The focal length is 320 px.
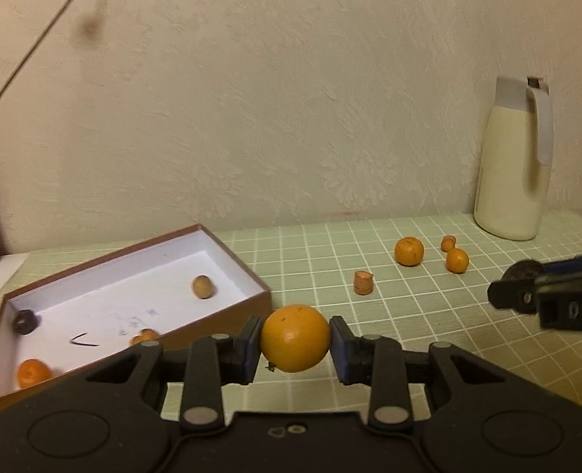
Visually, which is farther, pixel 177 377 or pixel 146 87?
pixel 146 87

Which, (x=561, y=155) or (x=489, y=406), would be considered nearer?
(x=489, y=406)

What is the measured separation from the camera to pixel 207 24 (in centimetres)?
41.7

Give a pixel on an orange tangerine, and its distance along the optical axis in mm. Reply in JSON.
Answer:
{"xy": [295, 334], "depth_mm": 130}

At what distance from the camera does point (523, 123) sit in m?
0.38

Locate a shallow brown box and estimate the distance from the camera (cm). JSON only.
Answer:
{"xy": [235, 312], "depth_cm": 30.0}

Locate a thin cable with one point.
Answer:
(32, 51)

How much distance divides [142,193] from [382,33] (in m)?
0.49

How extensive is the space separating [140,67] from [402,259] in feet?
1.65

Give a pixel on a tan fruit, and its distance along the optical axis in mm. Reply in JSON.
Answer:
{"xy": [202, 286], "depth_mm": 372}

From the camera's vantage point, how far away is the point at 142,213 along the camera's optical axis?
1.797 ft

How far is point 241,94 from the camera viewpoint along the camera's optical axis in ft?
1.55

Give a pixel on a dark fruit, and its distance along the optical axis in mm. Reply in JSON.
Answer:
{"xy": [25, 322], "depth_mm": 313}

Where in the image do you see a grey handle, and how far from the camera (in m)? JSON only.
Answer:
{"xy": [544, 129], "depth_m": 0.333}

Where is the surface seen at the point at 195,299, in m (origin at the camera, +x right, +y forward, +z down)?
(-0.117, 0.380, 0.077)

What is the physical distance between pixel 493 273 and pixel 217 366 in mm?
427

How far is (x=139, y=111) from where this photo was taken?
0.47m

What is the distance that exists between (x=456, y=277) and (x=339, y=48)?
385mm

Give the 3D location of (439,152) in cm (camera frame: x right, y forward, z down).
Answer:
(26.8, 52.9, -15.4)

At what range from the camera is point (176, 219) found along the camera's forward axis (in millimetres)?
559

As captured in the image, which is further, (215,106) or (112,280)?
(215,106)

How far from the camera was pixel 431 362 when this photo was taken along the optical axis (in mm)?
89

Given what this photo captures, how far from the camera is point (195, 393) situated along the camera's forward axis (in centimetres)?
6.8
